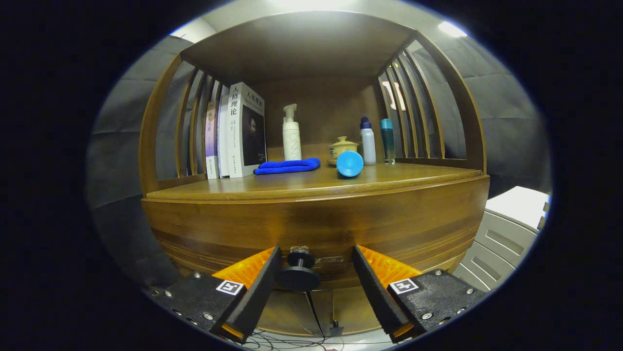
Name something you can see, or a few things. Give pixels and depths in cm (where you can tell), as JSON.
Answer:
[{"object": "small lidded pot", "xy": [342, 146], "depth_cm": 36.0}, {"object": "blue cup", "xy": [349, 163], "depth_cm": 17.7}, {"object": "countertop", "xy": [311, 185]}, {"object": "little dark drawer knob", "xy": [299, 272], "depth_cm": 10.7}, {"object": "folded blue cloth", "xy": [288, 166], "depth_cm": 34.6}, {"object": "slim teal bottle", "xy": [387, 140], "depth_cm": 38.6}]

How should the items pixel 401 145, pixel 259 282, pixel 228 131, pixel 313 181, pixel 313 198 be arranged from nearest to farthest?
pixel 259 282, pixel 313 198, pixel 313 181, pixel 228 131, pixel 401 145

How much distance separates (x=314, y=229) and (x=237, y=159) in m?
0.27

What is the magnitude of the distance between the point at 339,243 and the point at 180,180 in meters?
0.34

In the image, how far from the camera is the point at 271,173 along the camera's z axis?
13.39 inches

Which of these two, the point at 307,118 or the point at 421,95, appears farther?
the point at 307,118

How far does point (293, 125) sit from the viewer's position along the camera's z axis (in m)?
0.38

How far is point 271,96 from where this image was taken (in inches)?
17.81

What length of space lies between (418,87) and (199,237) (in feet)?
1.66

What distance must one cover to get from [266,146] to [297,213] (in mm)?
410

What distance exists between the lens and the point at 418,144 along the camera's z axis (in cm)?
31.7

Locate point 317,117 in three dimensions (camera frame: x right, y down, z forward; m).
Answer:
(0.003, -0.232, 0.467)

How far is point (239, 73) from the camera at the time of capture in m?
0.34

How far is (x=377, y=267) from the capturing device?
99mm

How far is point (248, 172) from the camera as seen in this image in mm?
353

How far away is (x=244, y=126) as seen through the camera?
329 mm

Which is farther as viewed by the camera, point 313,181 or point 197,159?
point 197,159

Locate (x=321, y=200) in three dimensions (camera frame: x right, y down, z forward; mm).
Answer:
(5, 18, 133)
